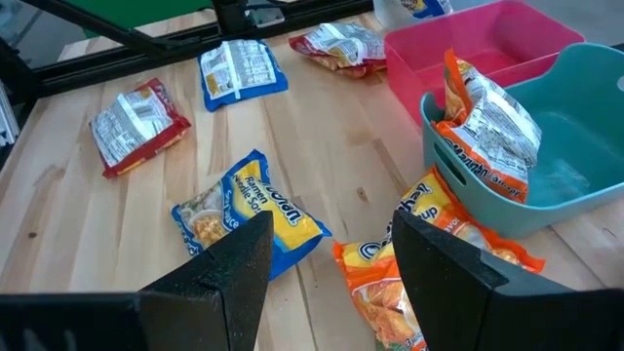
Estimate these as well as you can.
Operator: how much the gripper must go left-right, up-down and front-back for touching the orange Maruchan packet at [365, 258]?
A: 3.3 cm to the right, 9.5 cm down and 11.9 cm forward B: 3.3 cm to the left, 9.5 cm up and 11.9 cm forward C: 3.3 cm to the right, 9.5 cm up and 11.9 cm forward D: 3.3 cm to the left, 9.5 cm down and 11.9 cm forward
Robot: A
